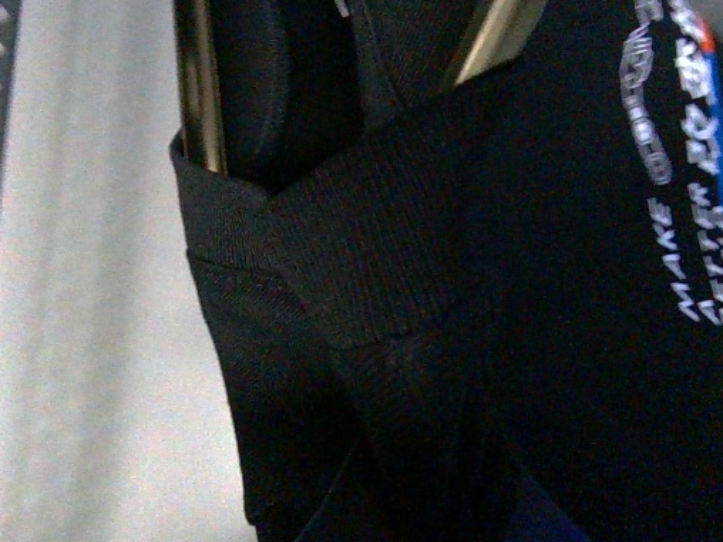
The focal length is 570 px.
Between pixel column 355, row 329 and the collar at column 356, row 243, how far is it in metres? Return JSON. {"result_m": 0.010}
Give the depth of the collar at column 356, row 243 relative to the camera. Answer in metres. Return JSON. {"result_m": 0.064}
What distance is pixel column 355, row 329 from the camera at in metres? Return JSON. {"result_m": 0.066}
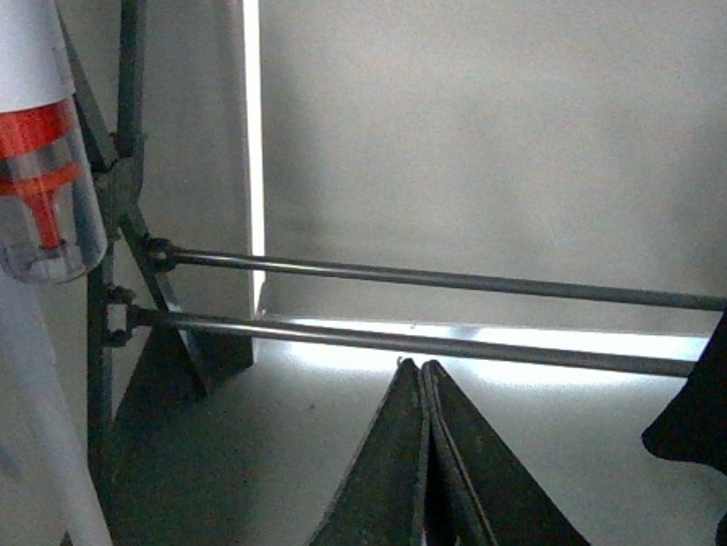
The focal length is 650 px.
Between pixel column 344, row 541 and pixel column 21, row 109, how far is it in metres? Return JSON. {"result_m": 0.525}
Give the depth of pixel column 344, row 541 relative to the camera. Answer in metres. Return JSON. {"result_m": 0.066}
What distance is pixel column 421, row 384 from the camera at in metres? Return JSON. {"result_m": 0.088}
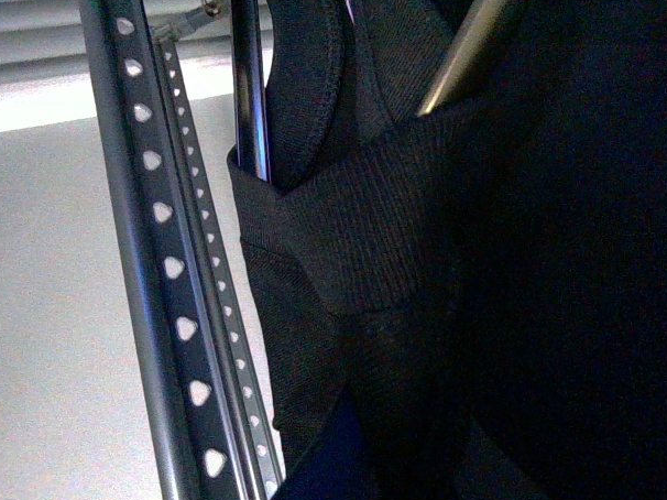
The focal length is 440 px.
Between the ribbed collar at column 359, row 240 and pixel column 345, row 261, how far is it in metres? Return JSON. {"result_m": 0.004}
Give the depth of the ribbed collar at column 359, row 240 relative to the camera. Answer in metres. Return JSON. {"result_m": 0.065}
What distance is pixel column 319, row 449 from the camera at in metres? Return JSON. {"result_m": 0.062}
